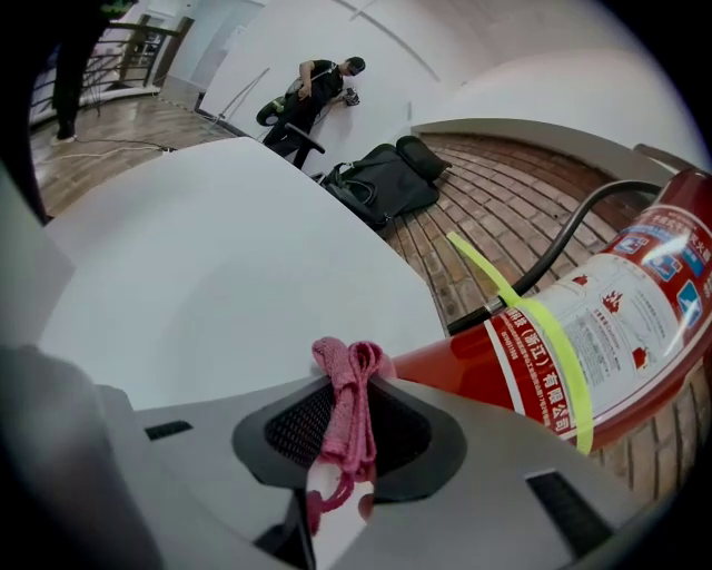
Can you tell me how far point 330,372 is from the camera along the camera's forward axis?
0.104m

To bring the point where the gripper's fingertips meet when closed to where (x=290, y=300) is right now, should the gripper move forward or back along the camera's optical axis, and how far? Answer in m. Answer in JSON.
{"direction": "forward", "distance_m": 0.051}

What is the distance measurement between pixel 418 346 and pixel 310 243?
0.241m

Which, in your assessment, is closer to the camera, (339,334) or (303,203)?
(339,334)

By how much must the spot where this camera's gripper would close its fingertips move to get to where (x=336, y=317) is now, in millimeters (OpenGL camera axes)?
(-10, 27, -76)

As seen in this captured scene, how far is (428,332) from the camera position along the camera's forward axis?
1.122ft

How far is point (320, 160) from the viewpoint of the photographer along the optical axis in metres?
1.757

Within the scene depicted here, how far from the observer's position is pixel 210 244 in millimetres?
121

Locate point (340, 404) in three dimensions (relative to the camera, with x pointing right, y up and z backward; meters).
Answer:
(-0.006, -0.065, -0.089)

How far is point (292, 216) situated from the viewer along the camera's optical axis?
21.3 cm

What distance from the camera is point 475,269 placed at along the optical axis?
1.353ft

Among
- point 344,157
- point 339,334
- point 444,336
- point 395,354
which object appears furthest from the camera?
point 344,157

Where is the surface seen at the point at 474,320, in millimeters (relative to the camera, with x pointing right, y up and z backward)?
(122, -26, -145)

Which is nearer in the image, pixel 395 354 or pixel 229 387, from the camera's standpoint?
pixel 229 387

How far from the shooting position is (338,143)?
1601mm

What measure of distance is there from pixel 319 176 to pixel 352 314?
138.6cm

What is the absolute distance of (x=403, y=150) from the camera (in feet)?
2.488

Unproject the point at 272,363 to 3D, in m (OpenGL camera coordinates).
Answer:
(-0.062, -0.054, -0.119)

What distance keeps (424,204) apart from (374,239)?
21.04 inches

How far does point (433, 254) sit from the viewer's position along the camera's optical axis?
56.6 centimetres

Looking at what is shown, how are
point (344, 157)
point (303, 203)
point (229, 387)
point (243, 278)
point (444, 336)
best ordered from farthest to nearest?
1. point (344, 157)
2. point (444, 336)
3. point (303, 203)
4. point (243, 278)
5. point (229, 387)

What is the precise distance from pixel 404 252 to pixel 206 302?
71.1cm

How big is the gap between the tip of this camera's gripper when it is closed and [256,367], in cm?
6.3

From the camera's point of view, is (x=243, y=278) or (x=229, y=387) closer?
(x=229, y=387)

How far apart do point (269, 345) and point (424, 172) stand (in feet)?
3.238

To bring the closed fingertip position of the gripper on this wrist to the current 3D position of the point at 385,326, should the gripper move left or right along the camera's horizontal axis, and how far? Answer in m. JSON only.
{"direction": "right", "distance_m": 0.055}

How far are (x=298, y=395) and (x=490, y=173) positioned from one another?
3.042 feet
